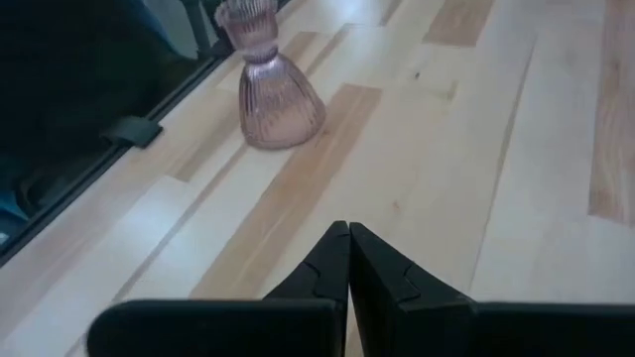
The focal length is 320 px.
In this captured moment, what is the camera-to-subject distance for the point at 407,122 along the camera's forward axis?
235mm

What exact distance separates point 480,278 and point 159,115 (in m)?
0.29

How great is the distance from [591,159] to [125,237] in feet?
0.97

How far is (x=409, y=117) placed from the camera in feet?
0.78

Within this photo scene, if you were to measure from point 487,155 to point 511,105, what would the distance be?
5.2 centimetres

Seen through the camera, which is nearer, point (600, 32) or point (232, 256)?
point (232, 256)

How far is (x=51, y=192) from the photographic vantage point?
0.26 metres

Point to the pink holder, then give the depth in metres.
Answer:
(270,84), 0.228 metres

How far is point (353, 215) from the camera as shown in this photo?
19.5cm

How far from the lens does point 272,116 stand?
0.776 ft

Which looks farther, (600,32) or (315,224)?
(600,32)

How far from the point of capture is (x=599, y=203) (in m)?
0.17

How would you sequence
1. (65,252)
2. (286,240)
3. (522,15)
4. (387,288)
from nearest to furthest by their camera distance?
(387,288) → (286,240) → (65,252) → (522,15)

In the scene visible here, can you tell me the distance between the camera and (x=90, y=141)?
0.969 feet

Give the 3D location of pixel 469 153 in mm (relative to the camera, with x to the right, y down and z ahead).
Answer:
(97, -17, 207)

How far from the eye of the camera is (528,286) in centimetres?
15.2

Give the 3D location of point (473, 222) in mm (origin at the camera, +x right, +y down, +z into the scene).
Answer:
(85, 23, 177)

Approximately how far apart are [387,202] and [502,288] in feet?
0.24
